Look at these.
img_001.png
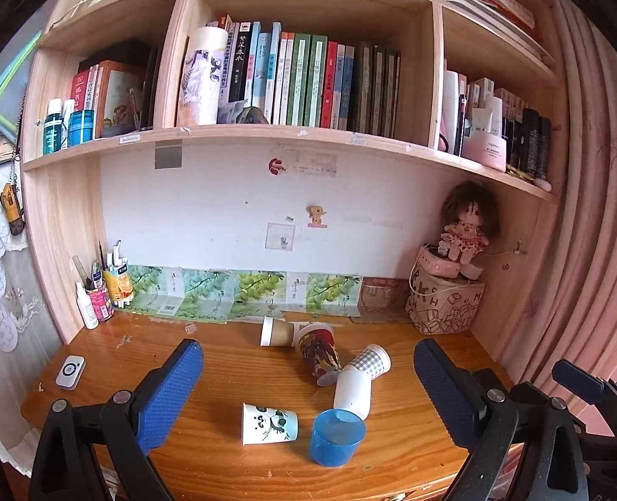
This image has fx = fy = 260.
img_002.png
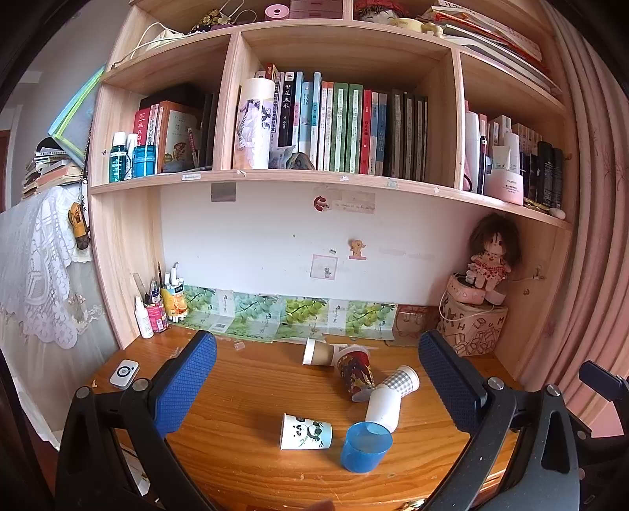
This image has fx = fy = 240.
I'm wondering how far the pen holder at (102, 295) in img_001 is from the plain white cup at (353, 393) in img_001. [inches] It comes to 26.0 inches.
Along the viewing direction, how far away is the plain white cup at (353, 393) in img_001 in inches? I'd estimate 15.6 inches.
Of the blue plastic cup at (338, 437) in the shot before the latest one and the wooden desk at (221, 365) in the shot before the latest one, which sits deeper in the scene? The wooden desk is deeper.
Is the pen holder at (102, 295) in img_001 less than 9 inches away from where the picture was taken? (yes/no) No
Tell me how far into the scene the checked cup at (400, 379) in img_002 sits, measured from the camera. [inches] Estimated at 18.0 inches.
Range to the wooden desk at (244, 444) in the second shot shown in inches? I'd say 13.4 inches.
